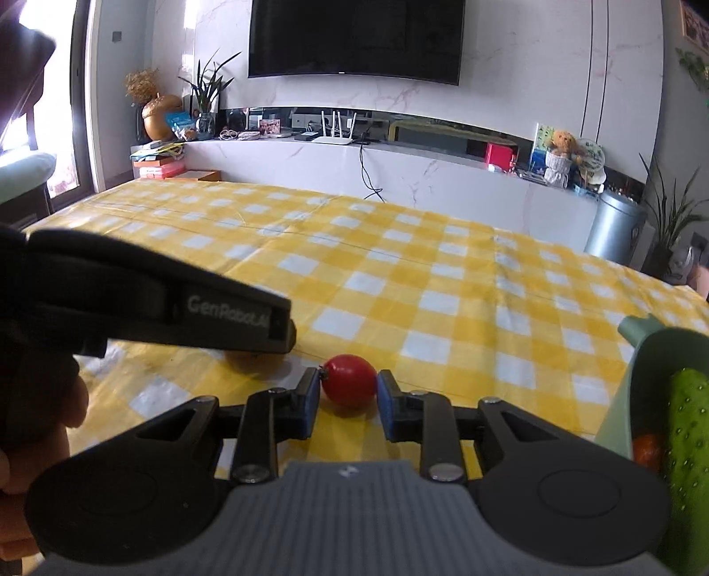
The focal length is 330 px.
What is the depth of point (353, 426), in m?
0.159
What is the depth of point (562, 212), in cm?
132.1
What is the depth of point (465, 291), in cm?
27.2
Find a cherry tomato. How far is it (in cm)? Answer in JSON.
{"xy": [348, 379], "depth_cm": 13.7}
